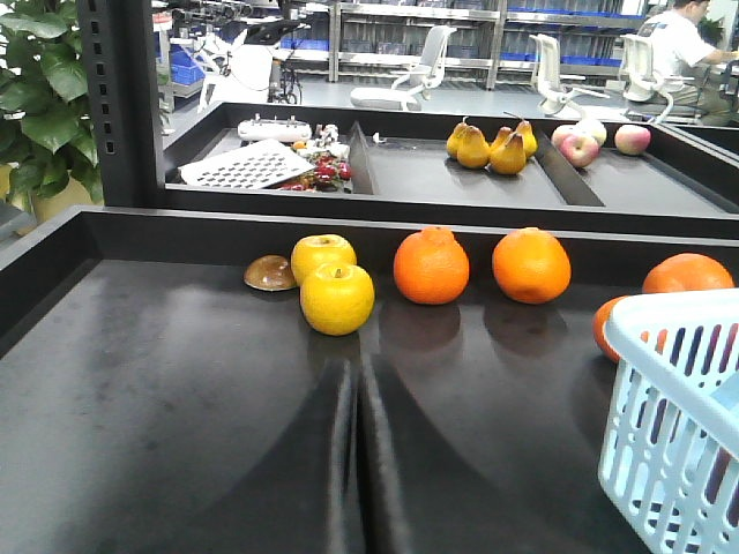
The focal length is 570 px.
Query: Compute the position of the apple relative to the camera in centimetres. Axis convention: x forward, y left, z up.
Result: (143.0, -69.2, 29.3)
